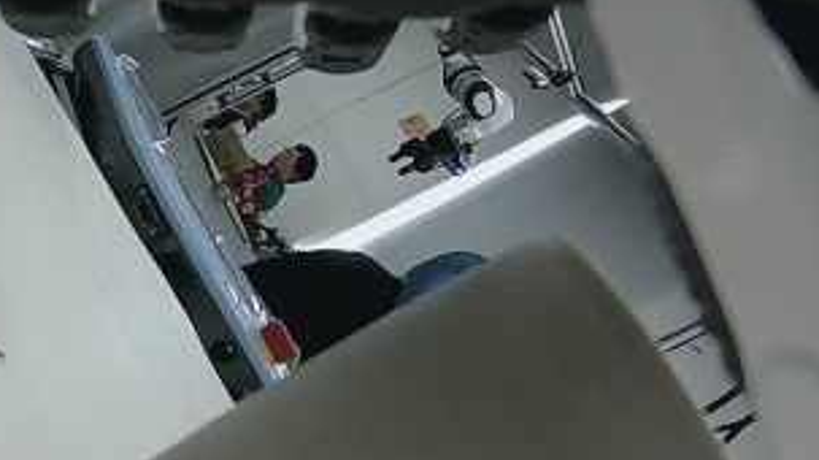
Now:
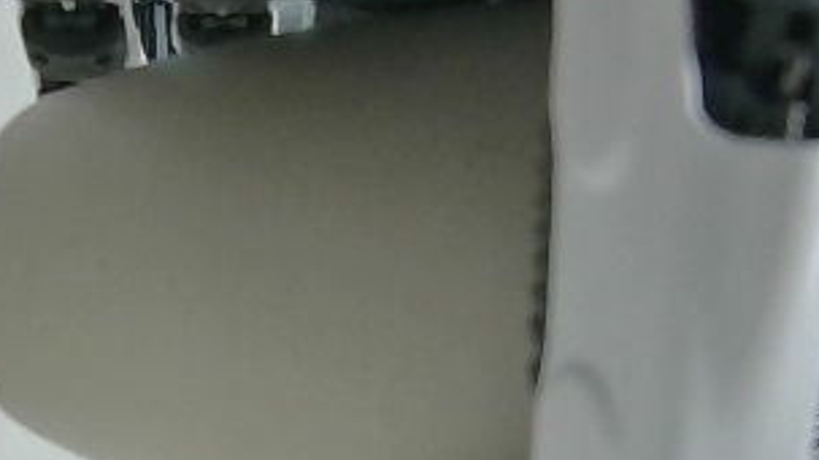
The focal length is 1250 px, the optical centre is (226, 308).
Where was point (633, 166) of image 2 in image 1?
moved
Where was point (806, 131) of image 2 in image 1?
on the gripper
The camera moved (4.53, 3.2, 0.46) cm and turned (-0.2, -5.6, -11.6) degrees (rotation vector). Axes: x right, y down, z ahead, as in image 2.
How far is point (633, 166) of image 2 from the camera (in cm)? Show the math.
Same point in image 1: it moved, so can't triangulate
Depth by eye ≈ 8.0 cm
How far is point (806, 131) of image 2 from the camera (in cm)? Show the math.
Same point in image 1: it moves with the camera, so can't triangulate
Depth by eye ≈ 7.5 cm
